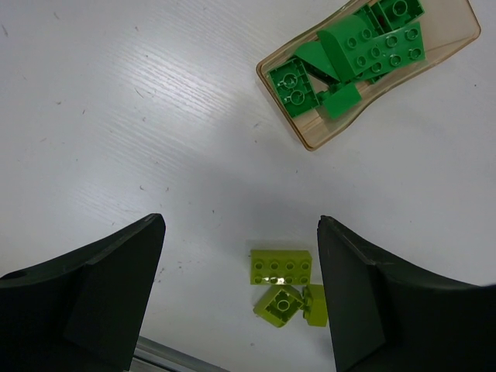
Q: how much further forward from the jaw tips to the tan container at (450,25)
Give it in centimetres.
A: The tan container at (450,25): 22.3 centimetres.
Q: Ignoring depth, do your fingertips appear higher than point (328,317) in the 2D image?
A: Yes.
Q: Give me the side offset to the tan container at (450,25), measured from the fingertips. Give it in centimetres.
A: Probably 19.7 centimetres to the right.
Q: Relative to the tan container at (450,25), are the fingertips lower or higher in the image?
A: The fingertips are lower in the image.
